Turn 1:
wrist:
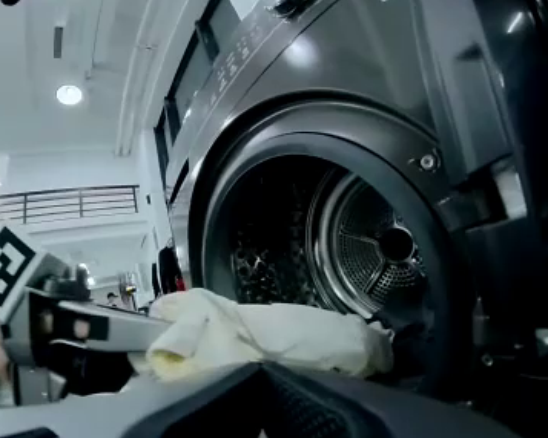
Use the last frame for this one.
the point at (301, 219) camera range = 72 cm
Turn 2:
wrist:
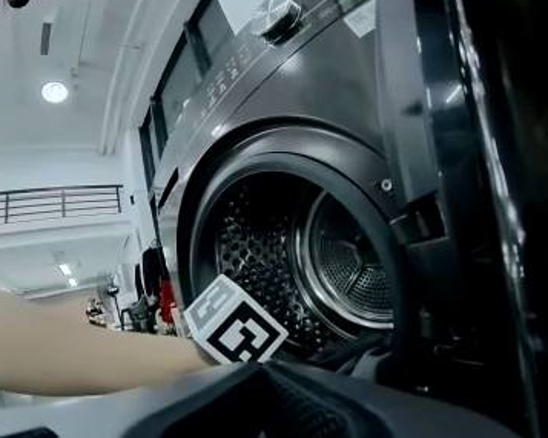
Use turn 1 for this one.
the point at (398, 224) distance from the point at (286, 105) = 50 cm
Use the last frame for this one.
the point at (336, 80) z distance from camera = 20 cm
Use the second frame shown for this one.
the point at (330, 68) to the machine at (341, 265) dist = 62 cm
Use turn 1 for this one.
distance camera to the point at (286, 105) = 24 cm
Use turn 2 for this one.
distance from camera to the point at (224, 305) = 20 cm
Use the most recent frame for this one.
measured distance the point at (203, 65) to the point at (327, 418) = 364 cm
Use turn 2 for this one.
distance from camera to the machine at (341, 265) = 73 cm
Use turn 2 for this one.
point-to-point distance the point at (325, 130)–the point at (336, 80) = 5 cm
